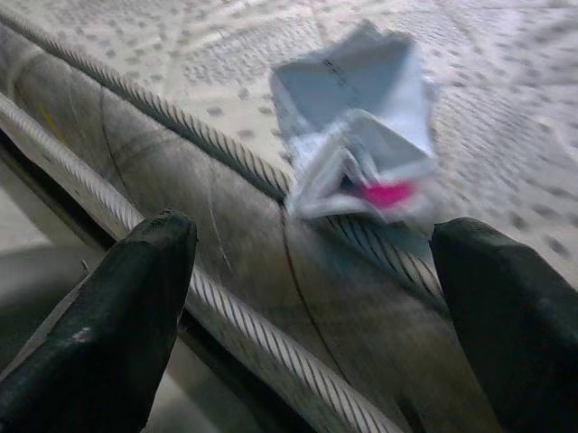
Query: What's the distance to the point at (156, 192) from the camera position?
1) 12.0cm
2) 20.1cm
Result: 2)
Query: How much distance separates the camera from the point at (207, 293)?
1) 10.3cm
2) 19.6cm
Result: 2)
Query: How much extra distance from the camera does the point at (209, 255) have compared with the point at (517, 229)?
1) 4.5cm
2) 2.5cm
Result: 1)
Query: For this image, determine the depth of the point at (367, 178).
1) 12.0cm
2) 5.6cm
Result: 1)
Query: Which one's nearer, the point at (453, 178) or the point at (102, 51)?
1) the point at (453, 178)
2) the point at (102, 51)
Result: 1)
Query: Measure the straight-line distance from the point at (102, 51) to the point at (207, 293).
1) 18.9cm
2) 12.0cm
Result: 1)
